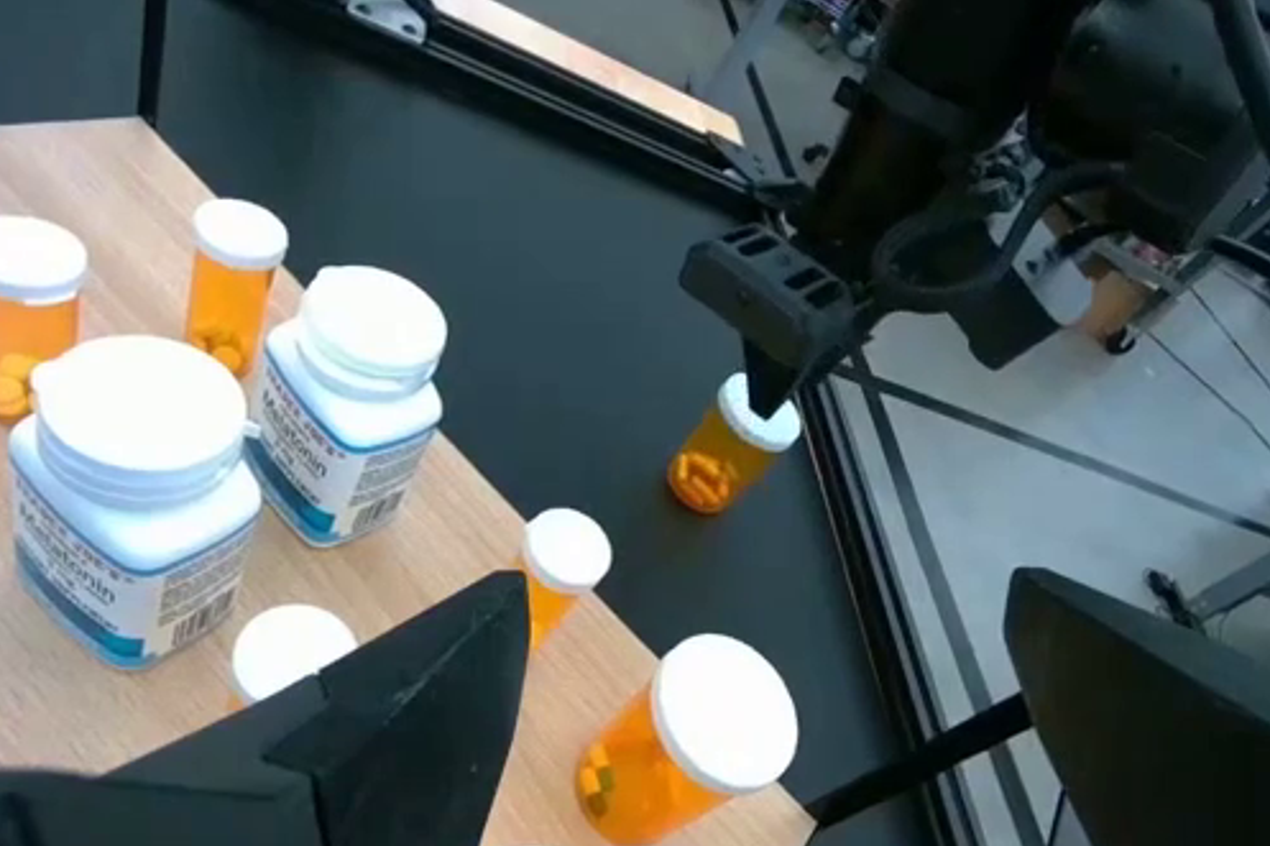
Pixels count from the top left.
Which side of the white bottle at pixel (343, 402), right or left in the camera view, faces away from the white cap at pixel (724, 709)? left
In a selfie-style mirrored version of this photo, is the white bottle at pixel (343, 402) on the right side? yes
